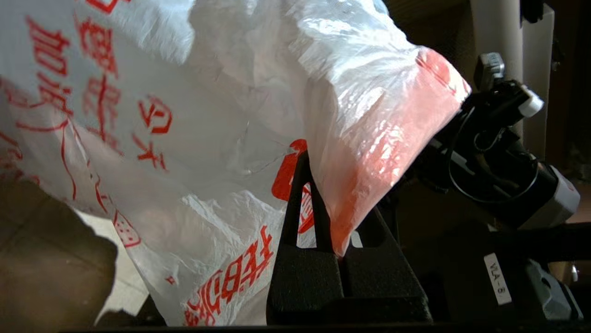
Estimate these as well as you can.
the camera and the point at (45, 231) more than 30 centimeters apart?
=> Yes
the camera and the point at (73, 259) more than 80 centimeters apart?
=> No
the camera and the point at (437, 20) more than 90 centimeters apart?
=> No
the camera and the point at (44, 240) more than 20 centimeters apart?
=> Yes
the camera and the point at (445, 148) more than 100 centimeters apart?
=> No
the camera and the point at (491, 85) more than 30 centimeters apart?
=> Yes
